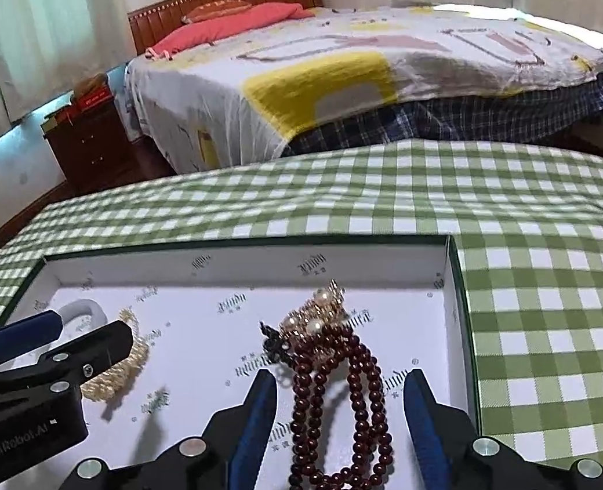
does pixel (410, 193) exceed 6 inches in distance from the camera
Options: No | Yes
Yes
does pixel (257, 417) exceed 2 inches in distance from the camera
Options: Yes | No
Yes
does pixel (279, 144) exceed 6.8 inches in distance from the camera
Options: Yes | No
Yes
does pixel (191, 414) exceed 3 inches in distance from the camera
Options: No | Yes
Yes
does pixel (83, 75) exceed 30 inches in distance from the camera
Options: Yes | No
Yes
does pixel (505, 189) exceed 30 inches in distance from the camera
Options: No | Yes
No
